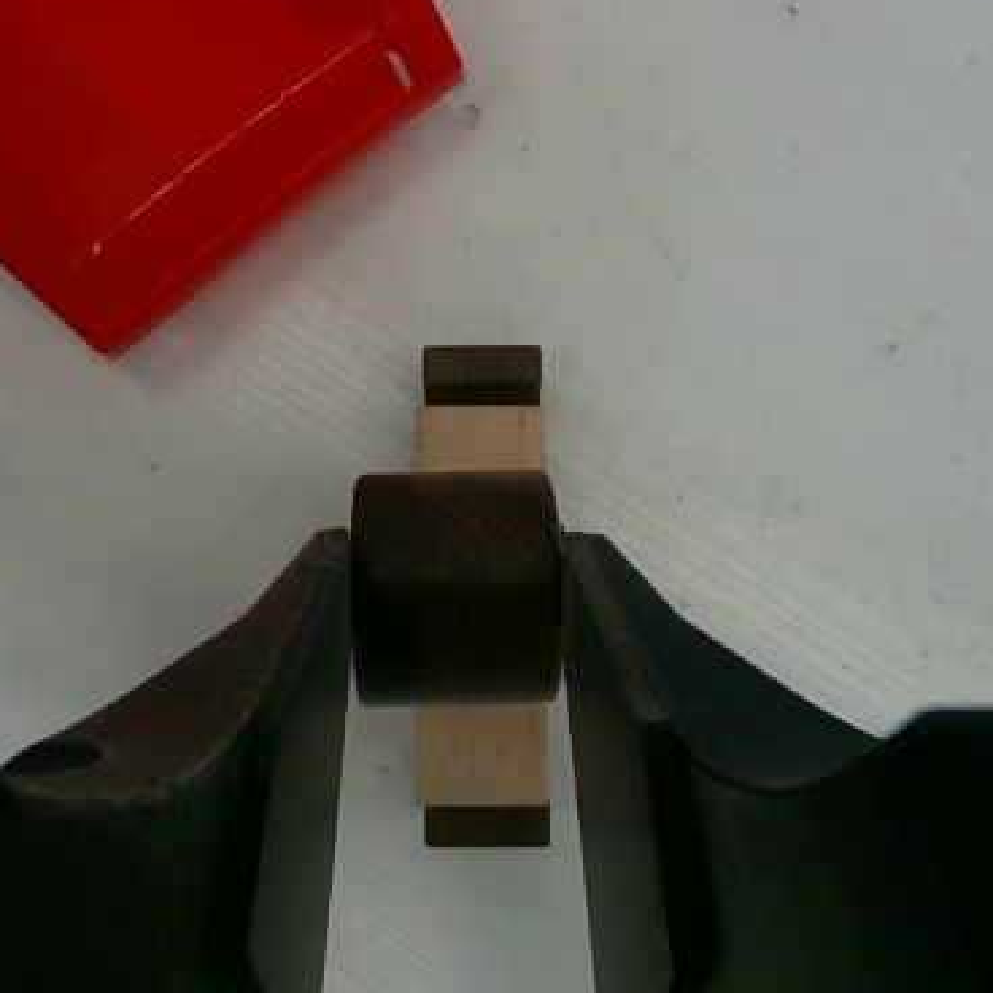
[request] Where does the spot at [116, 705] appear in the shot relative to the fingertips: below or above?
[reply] Below
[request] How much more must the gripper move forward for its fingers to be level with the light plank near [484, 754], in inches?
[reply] Approximately 0.3in
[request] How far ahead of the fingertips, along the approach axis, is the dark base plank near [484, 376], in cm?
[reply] Approximately 8.7cm
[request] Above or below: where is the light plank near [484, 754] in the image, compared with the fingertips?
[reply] Below
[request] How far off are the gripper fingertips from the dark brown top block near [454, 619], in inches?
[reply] Approximately 0.5in
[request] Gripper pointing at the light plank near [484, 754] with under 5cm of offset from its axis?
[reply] No
